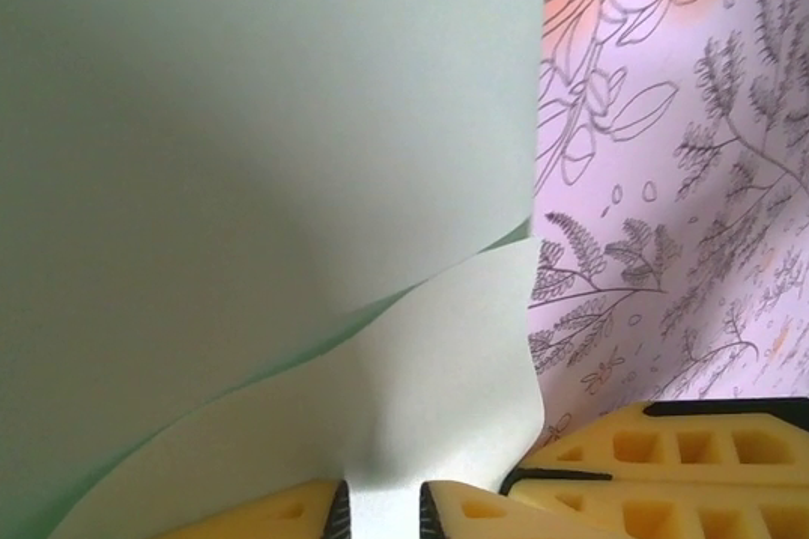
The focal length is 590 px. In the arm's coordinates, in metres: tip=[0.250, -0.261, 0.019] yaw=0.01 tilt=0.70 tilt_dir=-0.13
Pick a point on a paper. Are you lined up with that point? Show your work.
Paper: pixel (430, 396)
Where the gripper would land if it went straight down: (367, 489)
Gap right in the image ~ 0.013 m
Gap up in the image ~ 0.013 m
Image right, in the arm's axes = (cos(yaw), sin(yaw)) = (cos(0.01), sin(0.01)) = (1.000, 0.010)
Image up, in the arm's axes = (-sin(yaw), cos(yaw)) = (-0.010, 1.000)
Move = gap right * image right + gap up * image up = 0.013 * (1.000, 0.010) + 0.013 * (-0.010, 1.000) = (0.013, 0.013) m
Target = tip + move = (0.250, -0.261) + (0.013, 0.013) = (0.263, -0.248) m
Distance to move = sqrt(0.013**2 + 0.013**2) = 0.018 m
Lined up (within 0.02 m)? 0.018 < 0.02, so yes
